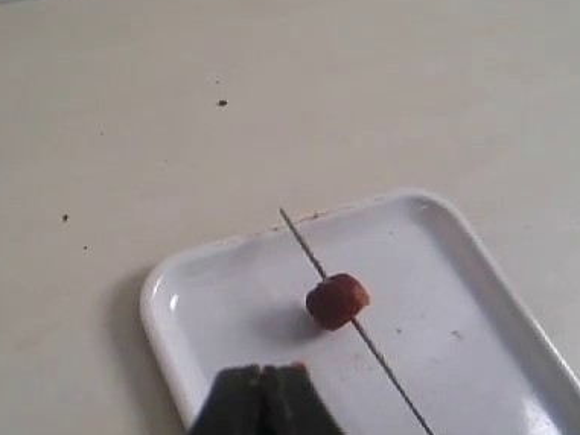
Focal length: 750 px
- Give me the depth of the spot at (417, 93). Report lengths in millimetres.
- I'd estimate 496 mm.
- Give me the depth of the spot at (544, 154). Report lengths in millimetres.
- I'd estimate 495 mm.
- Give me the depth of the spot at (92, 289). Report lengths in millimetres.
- I'd estimate 352 mm.
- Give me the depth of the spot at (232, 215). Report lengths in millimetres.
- I'd estimate 399 mm.
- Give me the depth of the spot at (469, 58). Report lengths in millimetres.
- I'd estimate 532 mm.
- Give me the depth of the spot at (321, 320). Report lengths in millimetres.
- I'd estimate 368 mm.
